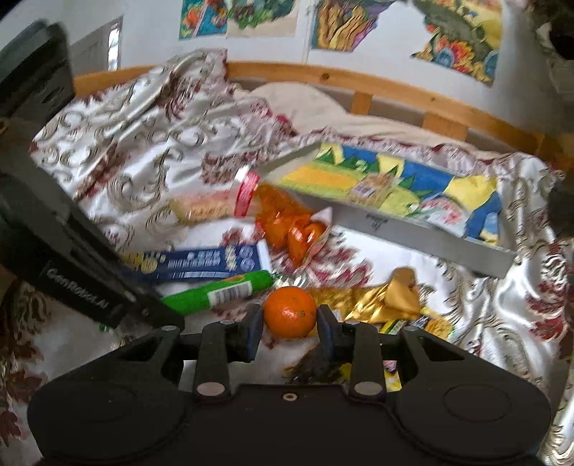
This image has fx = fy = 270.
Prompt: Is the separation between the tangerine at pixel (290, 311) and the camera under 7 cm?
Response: no

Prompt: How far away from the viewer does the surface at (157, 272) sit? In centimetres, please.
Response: 22.3 cm

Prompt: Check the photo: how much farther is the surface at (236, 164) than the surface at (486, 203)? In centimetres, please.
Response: 10.0 cm

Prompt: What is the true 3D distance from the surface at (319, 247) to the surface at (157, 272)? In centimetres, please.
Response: 15.4 cm

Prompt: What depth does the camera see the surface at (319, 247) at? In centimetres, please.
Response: 25.5 cm

